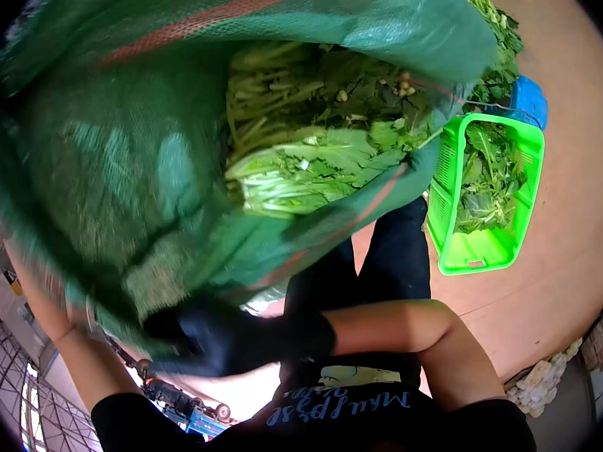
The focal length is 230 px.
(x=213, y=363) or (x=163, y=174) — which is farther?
(x=163, y=174)

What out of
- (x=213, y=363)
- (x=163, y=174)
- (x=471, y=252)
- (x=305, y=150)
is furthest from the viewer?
(x=471, y=252)

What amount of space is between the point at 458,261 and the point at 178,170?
117.0 centimetres

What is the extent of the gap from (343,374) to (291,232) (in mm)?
242

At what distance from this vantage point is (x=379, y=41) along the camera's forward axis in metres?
0.181

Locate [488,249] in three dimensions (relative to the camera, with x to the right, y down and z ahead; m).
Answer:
(0.989, 0.126, 0.925)

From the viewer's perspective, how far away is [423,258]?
0.593m

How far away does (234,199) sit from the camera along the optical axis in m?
0.492

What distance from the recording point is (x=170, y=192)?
21.2cm

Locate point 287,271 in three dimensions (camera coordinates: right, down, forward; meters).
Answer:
(-0.018, 0.059, 0.297)

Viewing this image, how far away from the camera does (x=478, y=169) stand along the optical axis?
2.480 ft

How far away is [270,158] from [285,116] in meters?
0.090

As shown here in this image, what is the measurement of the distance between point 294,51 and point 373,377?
0.547 m

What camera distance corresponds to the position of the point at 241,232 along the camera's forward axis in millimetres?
413

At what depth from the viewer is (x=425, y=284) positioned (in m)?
0.525

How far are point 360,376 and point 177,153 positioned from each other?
0.392 m

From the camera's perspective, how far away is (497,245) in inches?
35.67

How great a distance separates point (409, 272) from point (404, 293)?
0.071 meters

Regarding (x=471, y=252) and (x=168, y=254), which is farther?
(x=471, y=252)

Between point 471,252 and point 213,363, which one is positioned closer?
point 213,363

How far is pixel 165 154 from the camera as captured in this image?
20.1 centimetres

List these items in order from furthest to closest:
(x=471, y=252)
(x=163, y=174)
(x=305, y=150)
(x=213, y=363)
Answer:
1. (x=471, y=252)
2. (x=305, y=150)
3. (x=163, y=174)
4. (x=213, y=363)

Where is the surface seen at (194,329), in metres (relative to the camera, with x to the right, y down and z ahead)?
(-0.074, 0.072, 0.136)
